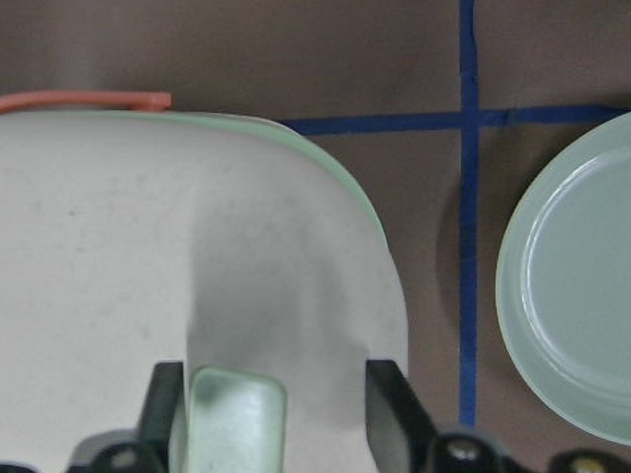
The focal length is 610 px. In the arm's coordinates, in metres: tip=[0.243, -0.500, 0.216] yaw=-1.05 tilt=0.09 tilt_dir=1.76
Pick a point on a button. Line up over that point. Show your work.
Button: at (234, 431)
Where the gripper would land: (275, 387)
Gap right in the image ≈ -0.011 m
Gap up in the image ≈ -0.009 m
Image right, in the arm's axes = (cos(yaw), sin(yaw)) = (cos(-1.05), sin(-1.05)) = (0.498, -0.867)
Image up, in the arm's axes = (-sin(yaw), cos(yaw)) = (0.867, 0.498)
Move = gap right · image right + gap up · image up = -0.011 · (0.498, -0.867) + (-0.009) · (0.867, 0.498) = (-0.013, 0.005) m
Target = tip + move = (0.243, -0.500) + (-0.013, 0.005) = (0.230, -0.495) m
Distance to move = √((-0.013)² + 0.005²) = 0.014 m
Lined up already (within 0.02 m)? 0.014 < 0.02, so yes
